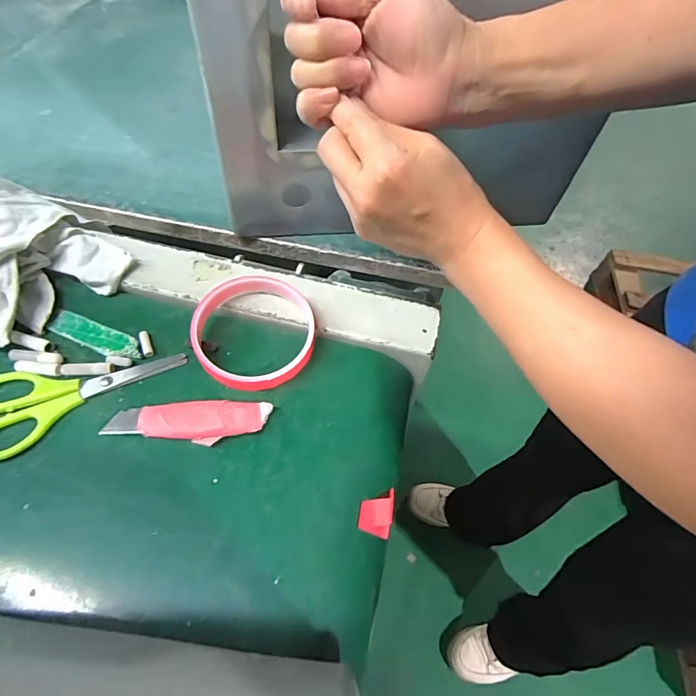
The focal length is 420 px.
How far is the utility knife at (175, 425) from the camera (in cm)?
26.7
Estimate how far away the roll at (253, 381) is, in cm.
30.0
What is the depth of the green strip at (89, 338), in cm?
30.2
